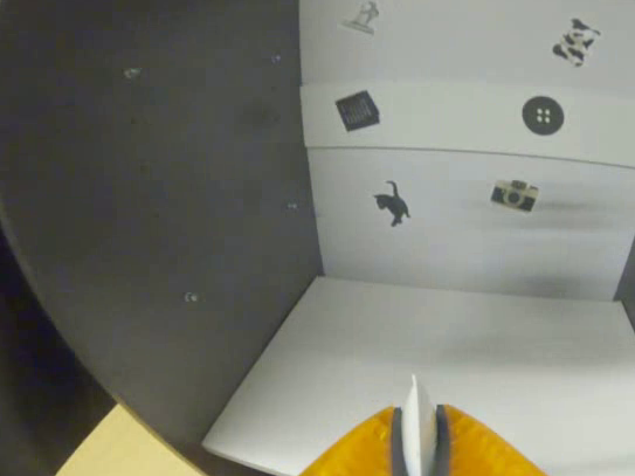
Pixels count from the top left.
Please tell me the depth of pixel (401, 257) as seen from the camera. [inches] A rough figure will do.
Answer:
18
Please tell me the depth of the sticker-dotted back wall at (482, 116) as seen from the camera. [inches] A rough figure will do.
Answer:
13
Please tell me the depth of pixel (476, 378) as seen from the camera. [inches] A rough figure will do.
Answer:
11
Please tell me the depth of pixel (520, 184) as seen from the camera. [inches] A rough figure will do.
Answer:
14
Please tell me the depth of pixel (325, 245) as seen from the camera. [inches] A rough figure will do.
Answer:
19
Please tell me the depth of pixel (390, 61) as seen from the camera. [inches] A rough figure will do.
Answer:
14
